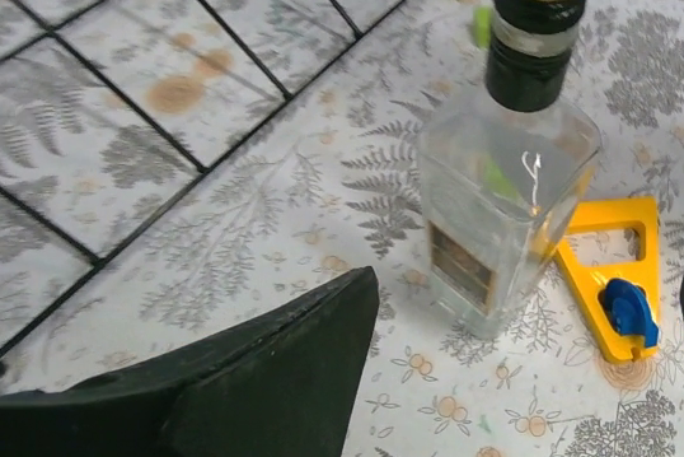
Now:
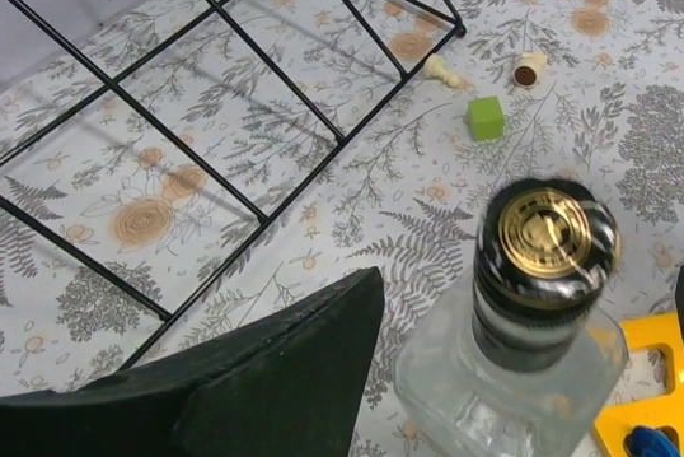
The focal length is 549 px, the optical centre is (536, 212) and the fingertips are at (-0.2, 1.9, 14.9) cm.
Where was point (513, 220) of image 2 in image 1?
out of view
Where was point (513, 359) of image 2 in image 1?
[517, 93]
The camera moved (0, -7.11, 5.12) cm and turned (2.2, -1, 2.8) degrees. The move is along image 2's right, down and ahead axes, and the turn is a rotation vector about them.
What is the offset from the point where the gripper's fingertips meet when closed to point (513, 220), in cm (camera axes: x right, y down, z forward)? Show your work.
Match in image 1: out of view, so can't triangulate
Depth ≈ 10.7 cm
Right of the camera = (x - centre x) · depth / focal length = (513 - 536) · 10.7 / 549 = -0.4 cm
Down from the camera = (y - centre y) · depth / focal length = (220 - 212) · 10.7 / 549 = 0.2 cm
From the fingertips = (right, down, depth) - fingertips = (-0.4, 0.2, 10.7) - (-0.2, 1.9, 14.9) = (-0.2, -1.7, -4.2) cm
If I closed now, would that point be between the fingertips? no
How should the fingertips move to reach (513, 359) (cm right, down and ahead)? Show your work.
Match in image 1: (517, 93)
Lens distortion: small
Corrected for the turn = (517, 93) rotated by (-2.2, 1, -2.8) degrees = (521, 116)
Shift in y = 116 - 359 = -243 px
Pixels from centre = 116 - 212 = -96 px
Depth = (focal length · move down - pixels from centre · move ahead) / shift = (549 · (-7.11) - (-96) · 5.12) / (-243) = (-3903.39 - (-491.52)) / (-243) = -3411.87 / (-243) = 14.0 cm
Right of the camera = (x - centre x) · depth / focal length = (513 - 536) · 14.0 / 549 = -0.6 cm
Down from the camera = (y - centre y) · depth / focal length = (359 - 212) · 14.0 / 549 = 3.7 cm
From the fingertips = (right, down, depth) - fingertips = (-0.6, 3.7, 14.0) - (-0.2, 1.9, 14.9) = (-0.4, 1.8, -0.9) cm
If I closed now, would that point be between the fingertips? yes
